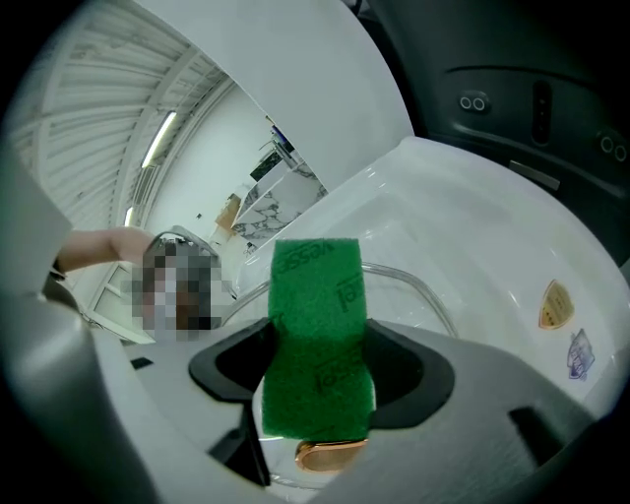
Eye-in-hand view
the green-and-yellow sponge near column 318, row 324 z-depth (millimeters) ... 83
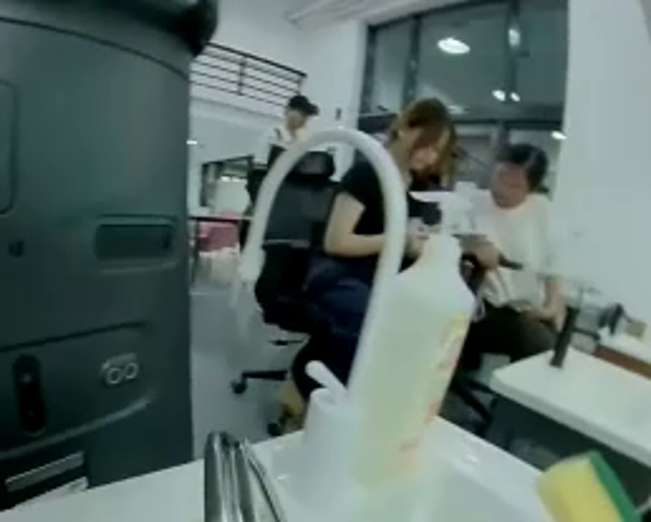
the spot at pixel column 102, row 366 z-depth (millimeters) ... 375
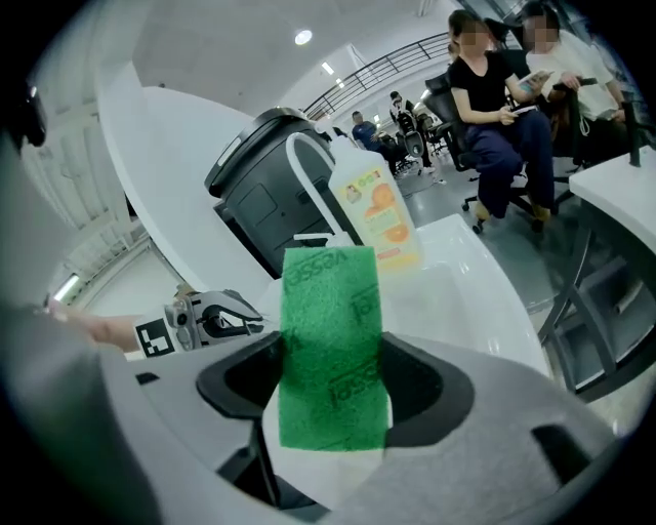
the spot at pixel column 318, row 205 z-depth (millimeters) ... 290
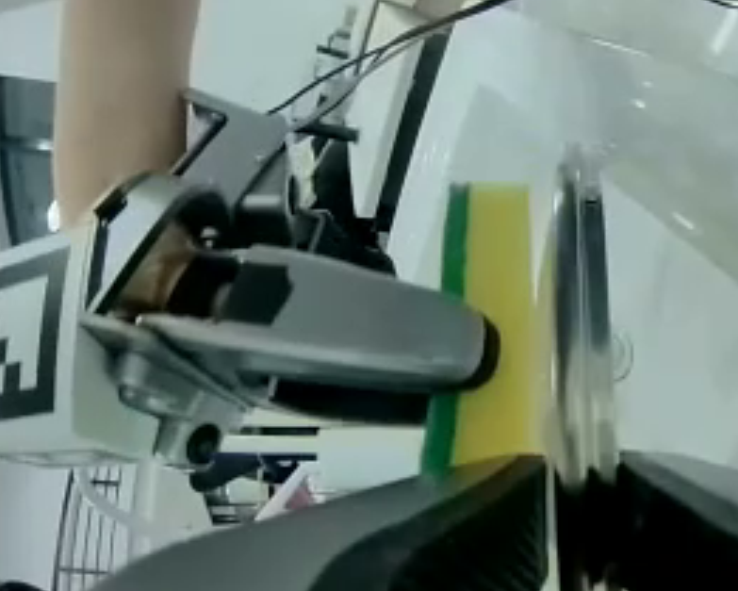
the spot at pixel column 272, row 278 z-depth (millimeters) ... 125
